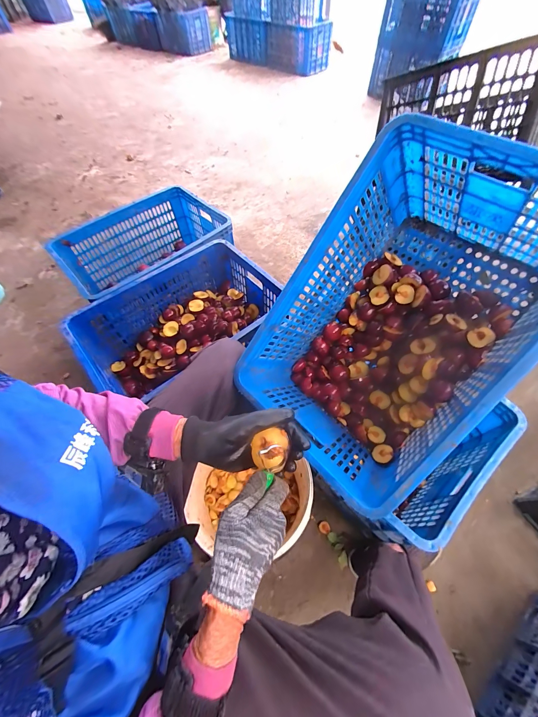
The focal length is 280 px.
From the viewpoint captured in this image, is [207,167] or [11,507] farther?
[207,167]

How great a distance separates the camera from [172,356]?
874 mm

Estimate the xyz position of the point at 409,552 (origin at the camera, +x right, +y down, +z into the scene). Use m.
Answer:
(0.323, 0.444, 0.637)

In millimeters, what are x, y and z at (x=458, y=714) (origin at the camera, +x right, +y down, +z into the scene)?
(187, 351, 274)

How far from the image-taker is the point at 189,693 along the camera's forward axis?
0.246 m

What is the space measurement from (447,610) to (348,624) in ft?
1.580

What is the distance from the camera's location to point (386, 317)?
655mm

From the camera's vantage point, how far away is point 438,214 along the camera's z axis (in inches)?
23.97

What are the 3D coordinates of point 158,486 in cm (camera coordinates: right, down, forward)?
(-14.6, 16.9, 36.8)

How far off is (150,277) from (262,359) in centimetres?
47.8

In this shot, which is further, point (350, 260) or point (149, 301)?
point (149, 301)

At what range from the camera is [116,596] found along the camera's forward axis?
11.87 inches

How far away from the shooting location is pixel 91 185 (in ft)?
5.743

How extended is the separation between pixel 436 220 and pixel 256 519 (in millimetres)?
716

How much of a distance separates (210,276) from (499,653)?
4.052 feet

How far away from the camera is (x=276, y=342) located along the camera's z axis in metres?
0.610

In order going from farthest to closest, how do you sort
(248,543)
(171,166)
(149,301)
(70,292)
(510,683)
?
(171,166) → (70,292) → (149,301) → (510,683) → (248,543)

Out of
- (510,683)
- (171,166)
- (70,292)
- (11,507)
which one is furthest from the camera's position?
(171,166)

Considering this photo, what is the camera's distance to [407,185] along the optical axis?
57.0 centimetres

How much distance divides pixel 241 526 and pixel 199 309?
2.392 feet

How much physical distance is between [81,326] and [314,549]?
88.8 cm

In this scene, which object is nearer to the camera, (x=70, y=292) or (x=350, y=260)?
(x=350, y=260)

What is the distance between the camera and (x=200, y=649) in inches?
10.18
